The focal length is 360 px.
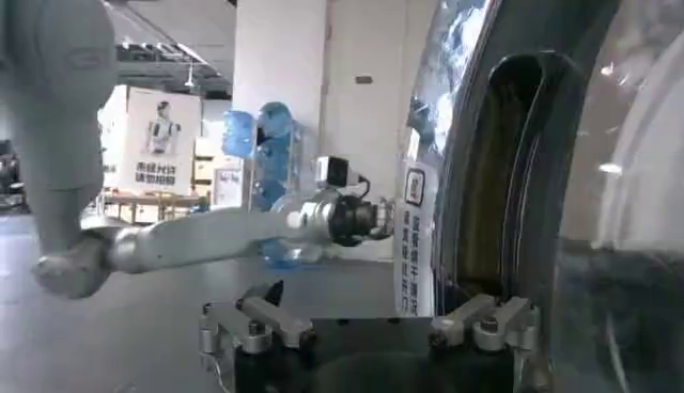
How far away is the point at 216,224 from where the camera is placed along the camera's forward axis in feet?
1.742

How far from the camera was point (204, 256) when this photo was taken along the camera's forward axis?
0.528m
